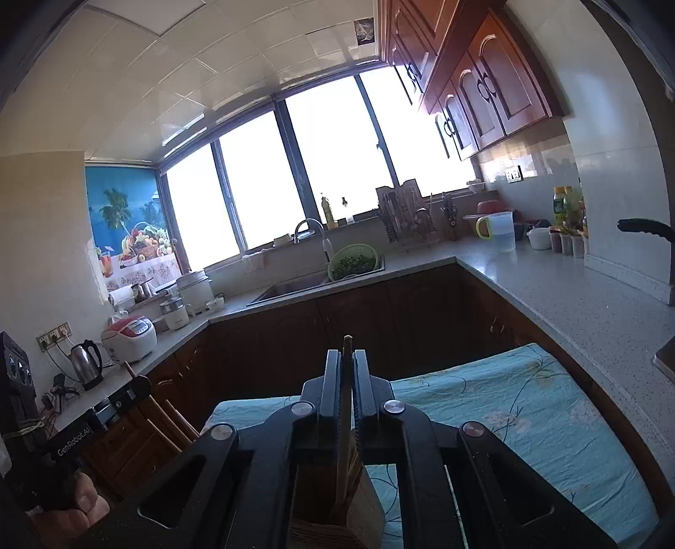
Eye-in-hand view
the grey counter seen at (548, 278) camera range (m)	0.6
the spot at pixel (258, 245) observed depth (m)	2.0
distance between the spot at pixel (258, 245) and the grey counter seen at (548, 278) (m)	2.0
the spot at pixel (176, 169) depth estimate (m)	1.9
